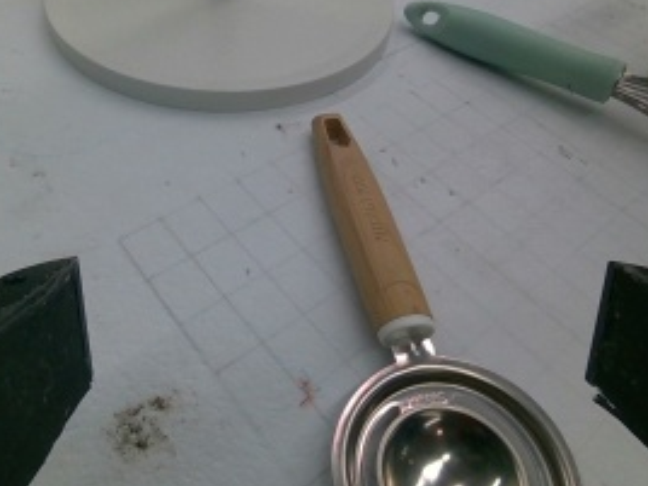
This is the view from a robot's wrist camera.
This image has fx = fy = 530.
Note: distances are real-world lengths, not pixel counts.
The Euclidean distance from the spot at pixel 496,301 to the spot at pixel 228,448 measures 11.9 cm.
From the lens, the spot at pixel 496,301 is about 21.5 cm away.
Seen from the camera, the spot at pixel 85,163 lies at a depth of 23.2 cm.
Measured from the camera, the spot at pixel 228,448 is 16.5 cm away.
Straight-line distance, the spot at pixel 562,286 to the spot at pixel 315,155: 12.2 cm.
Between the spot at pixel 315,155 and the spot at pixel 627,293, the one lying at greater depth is the spot at pixel 315,155.
